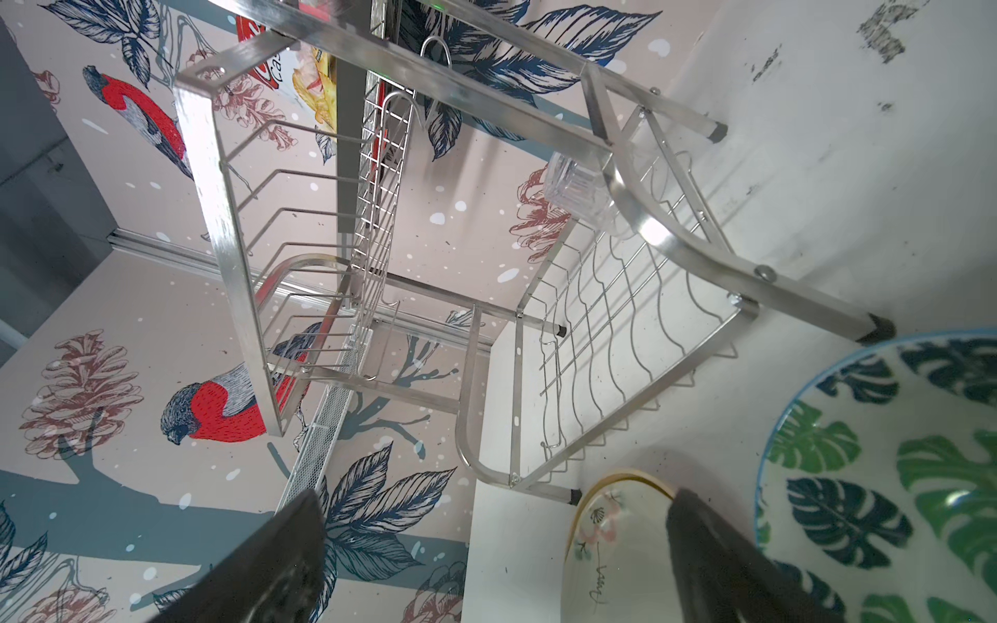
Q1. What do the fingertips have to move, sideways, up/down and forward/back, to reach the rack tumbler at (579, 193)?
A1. 8.1 cm to the right, 2.9 cm up, 27.2 cm forward

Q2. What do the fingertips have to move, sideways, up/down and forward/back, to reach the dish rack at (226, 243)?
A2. 12.5 cm to the left, 3.9 cm up, 9.9 cm forward

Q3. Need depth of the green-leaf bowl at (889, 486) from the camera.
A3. 12.6 cm

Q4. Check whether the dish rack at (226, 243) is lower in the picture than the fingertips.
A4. No

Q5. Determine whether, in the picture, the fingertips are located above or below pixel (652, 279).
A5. Below

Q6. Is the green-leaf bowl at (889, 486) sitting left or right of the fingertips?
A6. Right

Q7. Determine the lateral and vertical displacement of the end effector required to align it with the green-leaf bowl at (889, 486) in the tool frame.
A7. 14.3 cm to the right, 2.3 cm down

